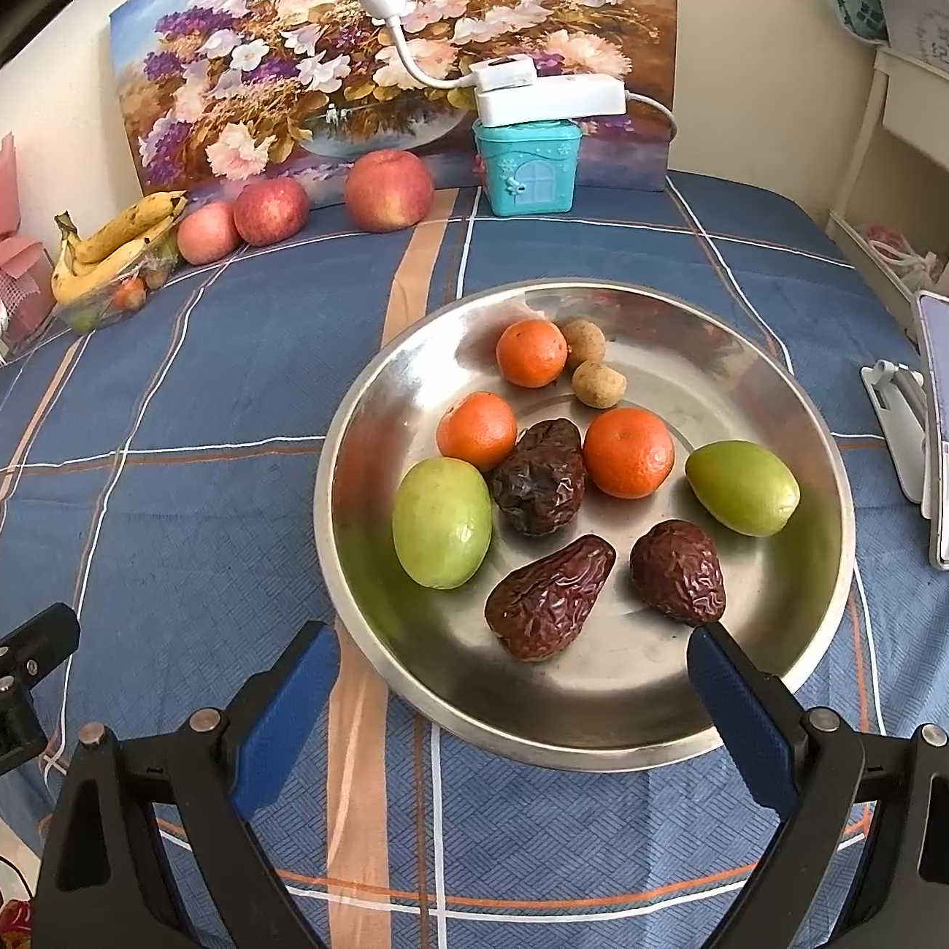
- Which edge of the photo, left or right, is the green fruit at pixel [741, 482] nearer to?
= right
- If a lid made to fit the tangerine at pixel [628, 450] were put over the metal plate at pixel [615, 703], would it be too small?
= yes
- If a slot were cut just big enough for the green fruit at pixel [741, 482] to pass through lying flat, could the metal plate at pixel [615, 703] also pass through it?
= no
